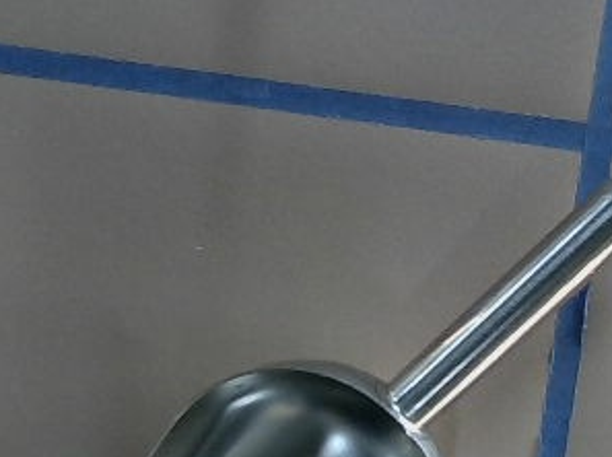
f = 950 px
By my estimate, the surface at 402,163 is 33.2 cm from the camera.
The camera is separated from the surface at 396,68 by 33.3 cm.
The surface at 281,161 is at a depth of 33.9 cm.
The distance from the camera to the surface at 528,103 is 32.6 cm.
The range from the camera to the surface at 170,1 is 34.6 cm.
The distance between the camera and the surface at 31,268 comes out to 35.3 cm.
